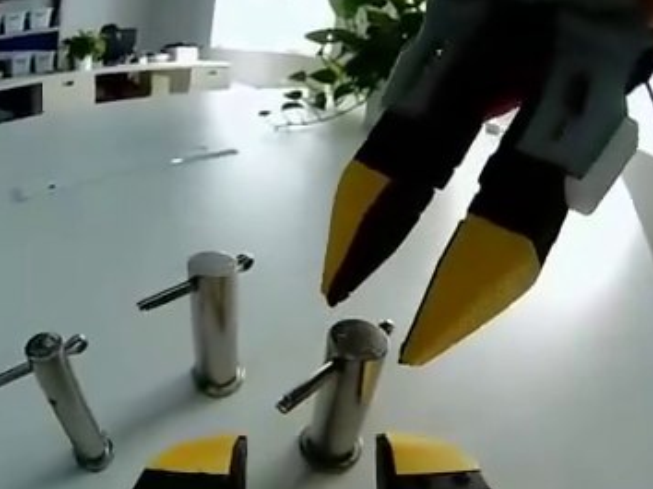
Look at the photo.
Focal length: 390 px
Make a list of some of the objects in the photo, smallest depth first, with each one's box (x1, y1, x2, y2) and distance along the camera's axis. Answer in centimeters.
1. green potted plant: [63, 30, 105, 70]; 238.6 cm
2. white storage bin: [4, 9, 28, 35]; 291.0 cm
3. white storage bin: [30, 7, 53, 30]; 313.5 cm
4. white storage bin: [33, 50, 57, 74]; 346.0 cm

